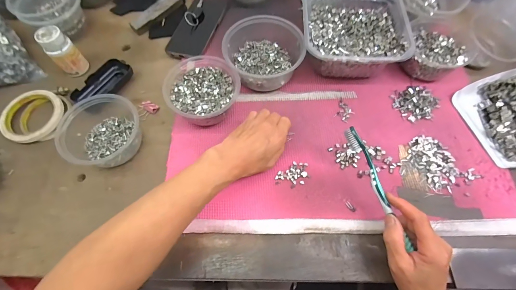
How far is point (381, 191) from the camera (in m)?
0.337
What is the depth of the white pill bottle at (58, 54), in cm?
46.6
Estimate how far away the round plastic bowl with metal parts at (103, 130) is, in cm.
41.1
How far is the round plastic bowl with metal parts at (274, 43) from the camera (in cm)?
46.3
